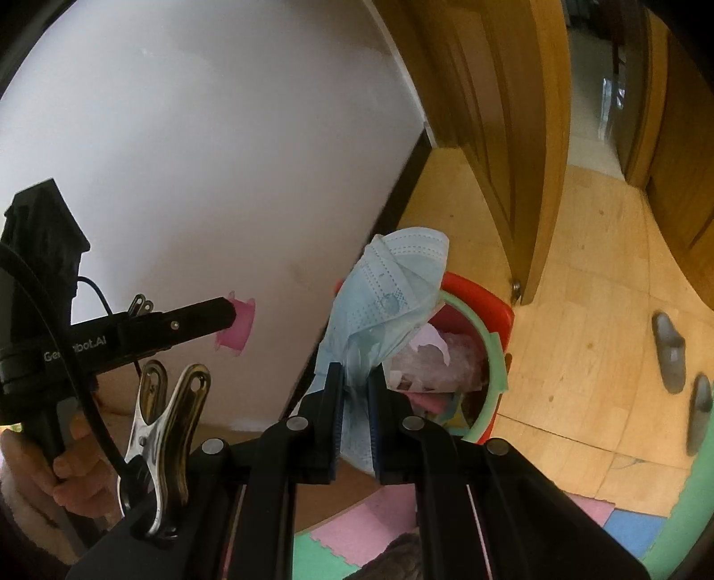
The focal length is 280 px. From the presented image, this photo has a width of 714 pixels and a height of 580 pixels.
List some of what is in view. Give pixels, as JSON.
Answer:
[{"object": "cable", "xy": [66, 339]}]

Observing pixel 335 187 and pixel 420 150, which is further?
pixel 420 150

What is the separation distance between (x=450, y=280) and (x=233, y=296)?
18.10 inches

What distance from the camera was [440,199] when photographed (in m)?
0.993

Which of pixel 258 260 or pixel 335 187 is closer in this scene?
pixel 258 260

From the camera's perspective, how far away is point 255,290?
62.7 centimetres

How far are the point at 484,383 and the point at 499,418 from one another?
43.6cm

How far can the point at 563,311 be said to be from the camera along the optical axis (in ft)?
2.147

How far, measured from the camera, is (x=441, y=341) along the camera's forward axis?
34.4 centimetres

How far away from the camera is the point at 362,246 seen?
0.915 metres

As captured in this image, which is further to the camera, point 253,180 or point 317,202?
point 317,202

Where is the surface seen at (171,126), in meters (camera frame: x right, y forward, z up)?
(-0.335, 0.343, 0.318)

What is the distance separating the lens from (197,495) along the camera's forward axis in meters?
0.050

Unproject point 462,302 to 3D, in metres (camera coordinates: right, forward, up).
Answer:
(0.136, 0.333, -0.002)

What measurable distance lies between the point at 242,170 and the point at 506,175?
572 millimetres

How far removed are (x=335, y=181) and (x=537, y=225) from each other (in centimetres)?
54.2

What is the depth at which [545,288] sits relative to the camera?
2.311ft

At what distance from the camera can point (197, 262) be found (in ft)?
1.592
